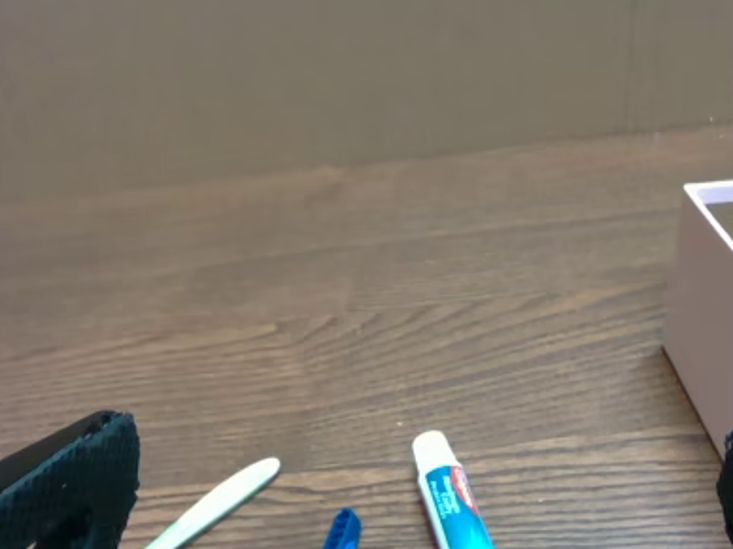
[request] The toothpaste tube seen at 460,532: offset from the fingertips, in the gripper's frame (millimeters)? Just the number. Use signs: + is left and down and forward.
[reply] -14, 138, 92
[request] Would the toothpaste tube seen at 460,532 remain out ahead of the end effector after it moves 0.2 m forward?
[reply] no
